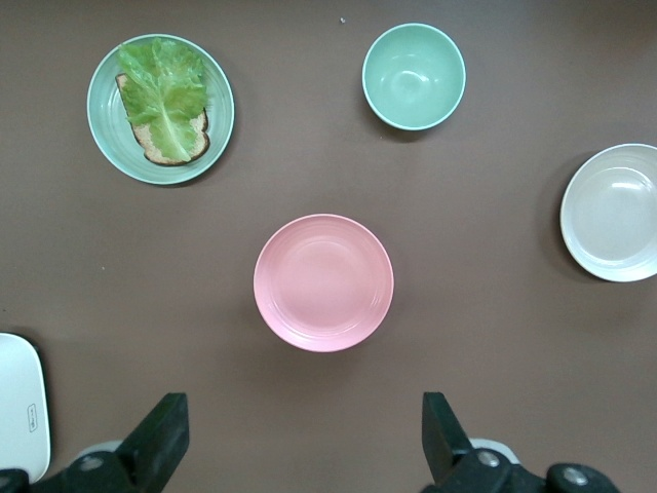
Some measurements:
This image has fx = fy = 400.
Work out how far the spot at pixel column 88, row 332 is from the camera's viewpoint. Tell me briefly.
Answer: Its depth is about 59.0 centimeters.
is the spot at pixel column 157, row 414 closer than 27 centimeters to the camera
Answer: yep
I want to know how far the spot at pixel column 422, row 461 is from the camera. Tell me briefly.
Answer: 61.3 centimeters, roughly.
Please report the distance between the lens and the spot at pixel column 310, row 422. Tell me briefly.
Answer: That's 60.7 centimeters.
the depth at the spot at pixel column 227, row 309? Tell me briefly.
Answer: Estimated at 59.0 centimeters.
